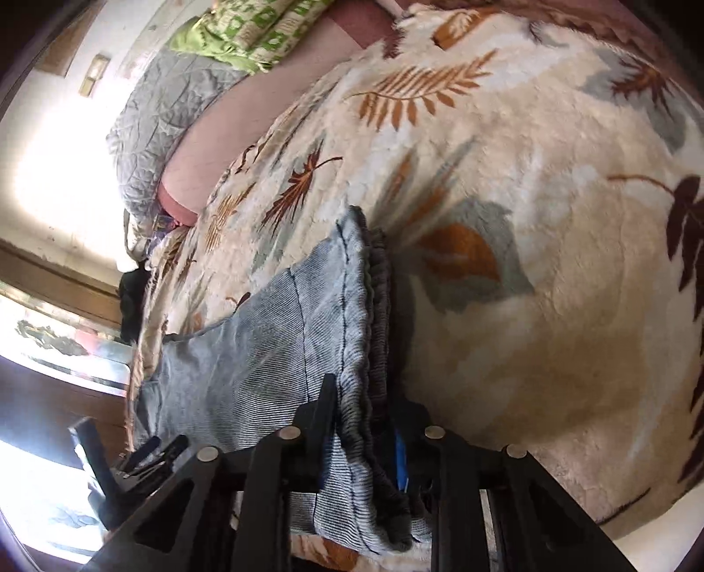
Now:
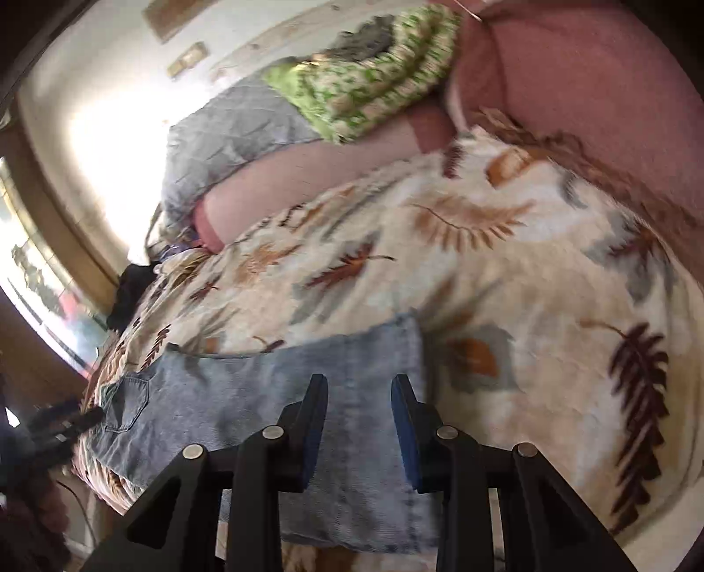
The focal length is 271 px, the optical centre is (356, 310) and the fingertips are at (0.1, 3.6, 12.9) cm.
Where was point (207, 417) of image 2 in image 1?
[200, 402]
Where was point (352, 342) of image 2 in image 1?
[296, 275]
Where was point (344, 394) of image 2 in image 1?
[302, 344]
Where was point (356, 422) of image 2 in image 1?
[316, 382]
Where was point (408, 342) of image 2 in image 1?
[349, 256]
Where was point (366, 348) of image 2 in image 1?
[313, 278]
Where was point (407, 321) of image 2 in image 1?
[346, 227]
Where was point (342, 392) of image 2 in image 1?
[300, 342]
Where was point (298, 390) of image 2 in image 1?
[260, 348]
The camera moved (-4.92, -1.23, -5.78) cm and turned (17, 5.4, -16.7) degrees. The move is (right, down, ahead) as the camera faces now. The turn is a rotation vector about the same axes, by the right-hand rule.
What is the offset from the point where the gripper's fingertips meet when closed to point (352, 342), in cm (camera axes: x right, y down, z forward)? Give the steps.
Match in image 1: (296, 275)
Lens distortion: small
Corrected for the turn = (296, 275) rotated by (-17, -5.4, 16.7) degrees = (270, 335)
Parallax in x = 270 − 352 = -82 px
Pixels from centre = 270 − 356 = -86 px
Depth = (focal length × move right − pixels from centre × move ahead) ÷ parallax = (271 × (-4.92) − (-86) × (-5.78)) ÷ (-82) = (-1333.32 − 497.08) ÷ (-82) = -1830.4 ÷ (-82) = 22.3 cm
Right of the camera = (x − centre x) × depth ÷ focal length = (352 − 356) × 22.3 ÷ 271 = -0.3 cm
Down from the camera = (y − centre y) × depth ÷ focal length = (342 − 310) × 22.3 ÷ 271 = 2.6 cm
From the fingertips = (right, down, depth) − fingertips = (-0.3, 2.6, 22.3) − (0.1, 3.6, 12.9) = (-0.4, -1.0, 9.4) cm
Between the fingers? no
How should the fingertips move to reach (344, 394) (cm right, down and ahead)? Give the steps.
Match in image 1: (302, 344)
Lens distortion: small
Corrected for the turn = (302, 344) rotated by (-17, -5.4, 16.7) degrees = (249, 409)
Parallax in x = 249 − 344 = -95 px
Pixels from centre = 249 − 356 = -107 px
Depth = (focal length × move right − pixels from centre × move ahead) ÷ parallax = (271 × (-4.92) − (-107) × (-5.78)) ÷ (-95) = (-1333.32 − 618.46) ÷ (-95) = -1951.78 ÷ (-95) = 20.5 cm
Right of the camera ≈ -1.0 cm
Down from the camera ≈ 6.5 cm
From the fingertips = (right, down, depth) − fingertips = (-1.0, 6.5, 20.5) − (0.1, 3.6, 12.9) = (-1.1, 2.9, 7.6) cm
Between the fingers? no
